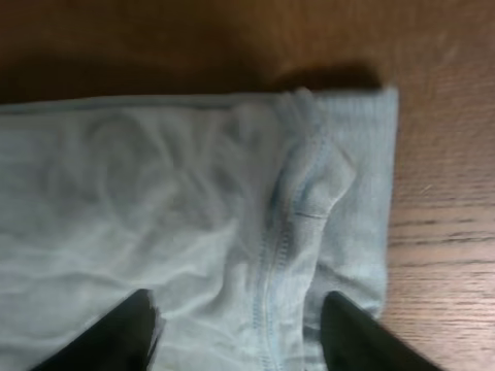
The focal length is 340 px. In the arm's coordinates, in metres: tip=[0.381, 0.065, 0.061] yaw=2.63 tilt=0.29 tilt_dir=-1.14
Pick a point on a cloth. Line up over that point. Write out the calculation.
Cloth: pixel (205, 200)
Going straight down, the gripper lands at: (259, 247)
Offset right in the image ≈ -0.022 m
Offset up in the image ≈ 0.017 m
Image right, in the arm's axes = (cos(yaw), sin(yaw)) = (cos(2.63), sin(2.63)) = (-0.872, 0.490)
Image up, in the arm's axes = (-sin(yaw), cos(yaw)) = (-0.490, -0.872)
Move = offset right · image right + offset up · image up = -0.022 · (-0.872, 0.490) + 0.017 · (-0.490, -0.872) = (0.011, -0.026) m
Goal = tip + move = (0.381, 0.065) + (0.011, -0.026) = (0.392, 0.039) m
Distance to move = √(0.011² + (-0.026)²) = 0.028 m
Already lined up (within 0.02 m)? 0.028 ≥ 0.02, so no
